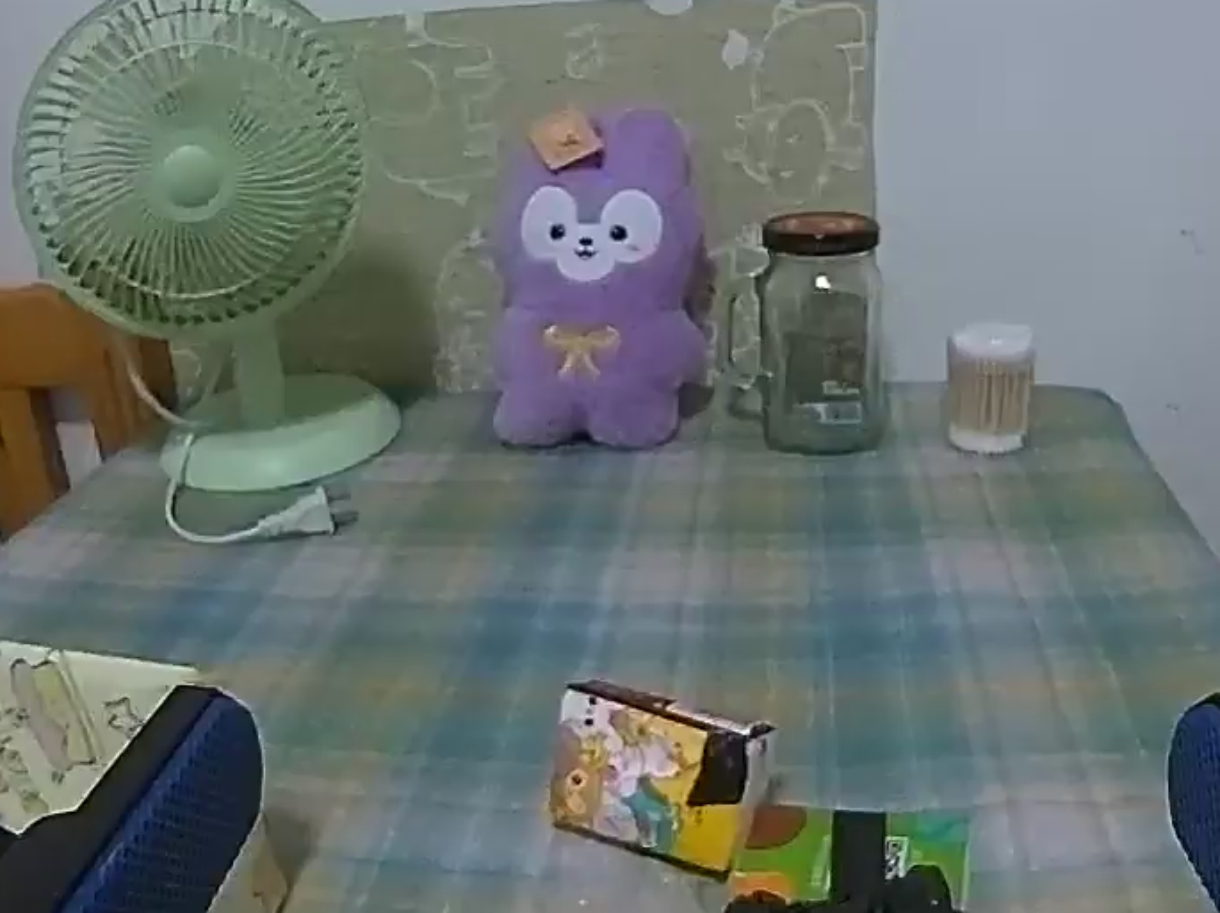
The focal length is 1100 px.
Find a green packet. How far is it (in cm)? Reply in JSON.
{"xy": [795, 853], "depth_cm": 33.0}
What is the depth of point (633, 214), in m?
0.695
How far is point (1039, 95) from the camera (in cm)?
71.7
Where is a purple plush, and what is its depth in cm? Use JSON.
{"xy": [597, 250], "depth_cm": 68.7}
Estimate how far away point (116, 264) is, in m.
0.563
